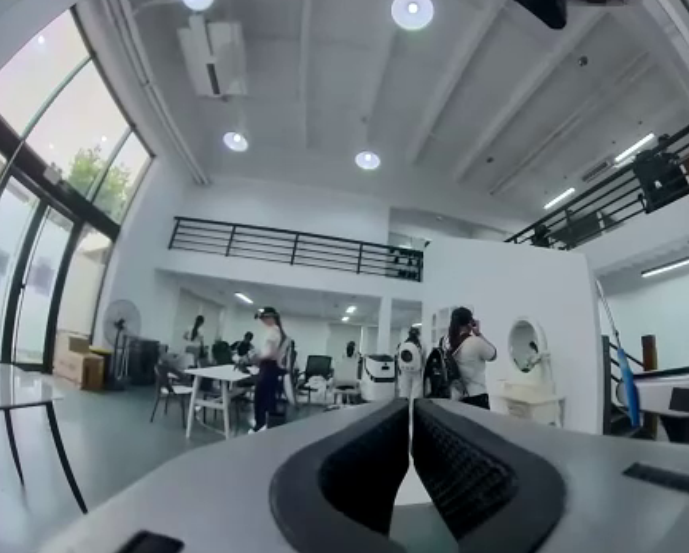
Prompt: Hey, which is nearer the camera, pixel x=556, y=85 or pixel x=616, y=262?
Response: Pixel x=616, y=262.

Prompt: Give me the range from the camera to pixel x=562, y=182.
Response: 4.90 m.

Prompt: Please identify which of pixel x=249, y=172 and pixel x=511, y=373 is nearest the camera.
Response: Pixel x=511, y=373.

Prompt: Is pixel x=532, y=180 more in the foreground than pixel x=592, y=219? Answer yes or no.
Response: No.

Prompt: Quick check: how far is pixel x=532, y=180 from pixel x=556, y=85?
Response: 2.98 m.

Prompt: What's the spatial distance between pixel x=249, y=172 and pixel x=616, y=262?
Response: 7.82 m.

